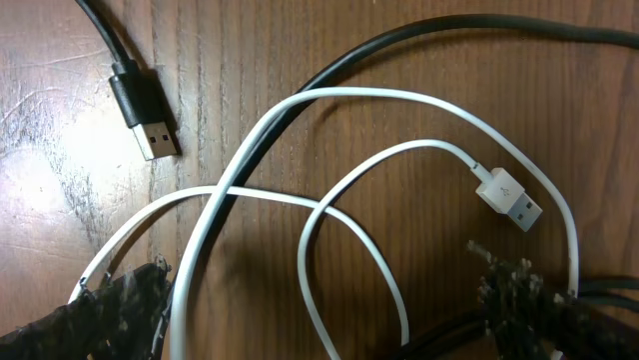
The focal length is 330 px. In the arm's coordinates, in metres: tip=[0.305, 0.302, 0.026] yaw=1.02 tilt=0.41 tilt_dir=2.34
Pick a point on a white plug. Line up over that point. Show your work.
White plug: at (502, 193)
Where the gripper would land: (308, 268)
Offset right in the picture ≈ 0.077 m
Offset up in the picture ≈ 0.029 m
Picture right, in the arm's axes = (cos(yaw), sin(yaw)) = (cos(1.02), sin(1.02)) = (0.523, 0.852)
Picture up, in the arm's axes = (-sin(yaw), cos(yaw)) = (-0.852, 0.523)
Move = offset right × picture right + offset up × picture up = 0.077 × (0.523, 0.852) + 0.029 × (-0.852, 0.523) = (0.016, 0.081) m
Goal = tip + move = (0.305, 0.302) + (0.016, 0.081) = (0.321, 0.383) m
Length of the move = √(0.016² + 0.081²) = 0.083 m
Lined up to begin with (within 0.02 m)? 0.083 ≥ 0.02, so no
